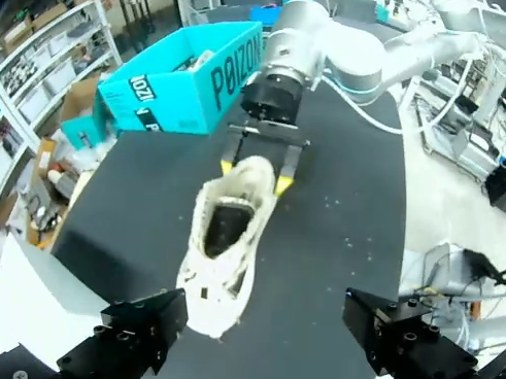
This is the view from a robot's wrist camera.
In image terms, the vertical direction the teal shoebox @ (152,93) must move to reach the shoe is down.
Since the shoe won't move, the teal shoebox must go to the right in the image to meet it.
